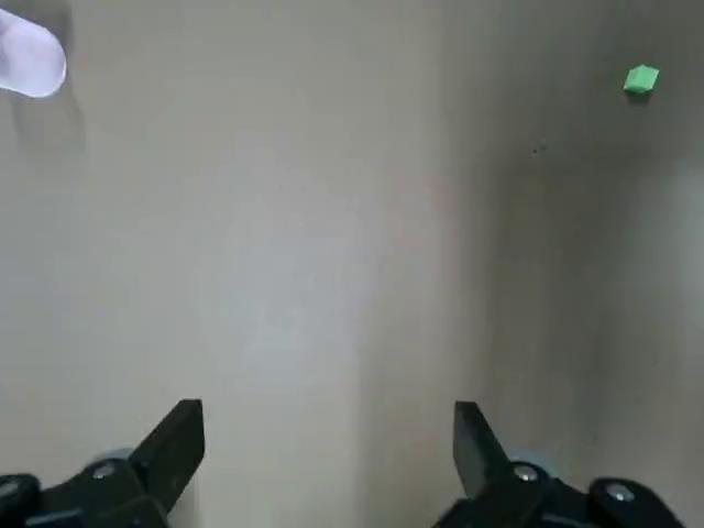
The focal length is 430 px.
**distance from camera to the spot at (378, 374)? (in cm) Leave out the unit.**
56.2

**distance from camera to the spot at (366, 486)? (in cm) Leave out the unit.**
60.0

**distance from camera to the spot at (248, 367)? (in cm) Leave out the unit.**
57.6

**distance from camera to the spot at (509, 278)? (in cm) Leave out the unit.**
52.0

**distance from camera to the spot at (152, 17)? (in cm) Leave out the unit.**
49.4

